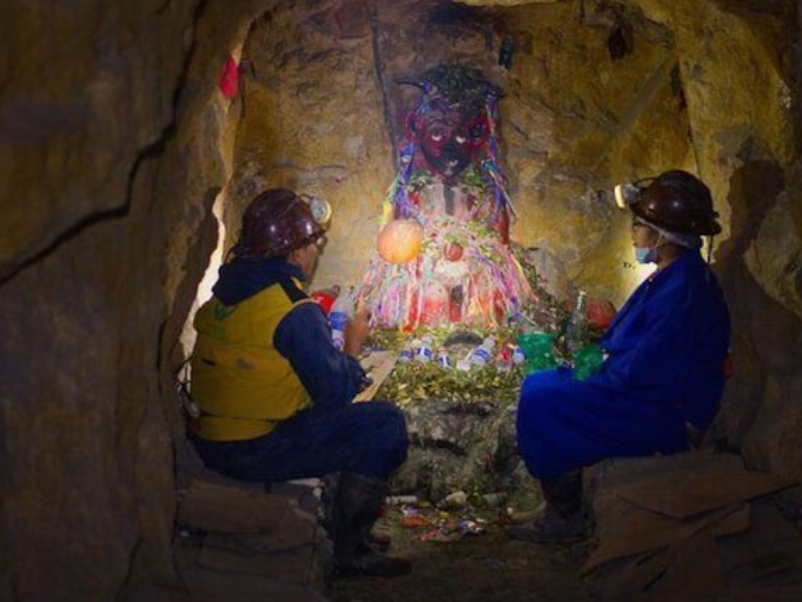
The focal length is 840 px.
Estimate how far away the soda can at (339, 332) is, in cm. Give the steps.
Endpoints: (341, 311), (337, 347)
True span ≈ 25.8 cm
Span in the image = sqrt((341 - 337)^2 + (347 - 311)^2) = 36 px
Distance = focal length * true span / span in the image = 840 * 25.8 / 36 = 602.0 cm
